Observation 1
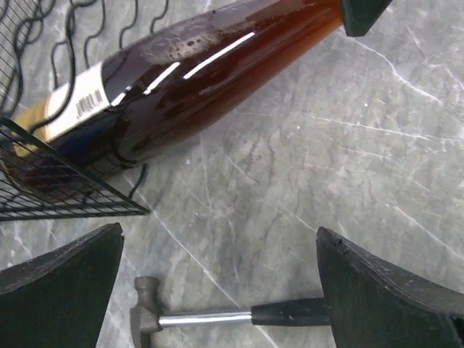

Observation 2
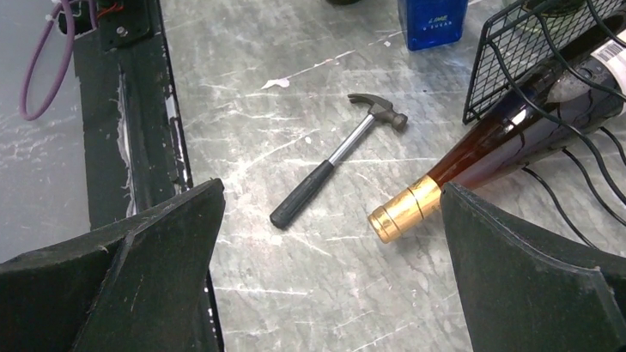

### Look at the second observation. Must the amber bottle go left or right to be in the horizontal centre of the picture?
Left

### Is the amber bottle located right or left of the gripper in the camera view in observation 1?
Left

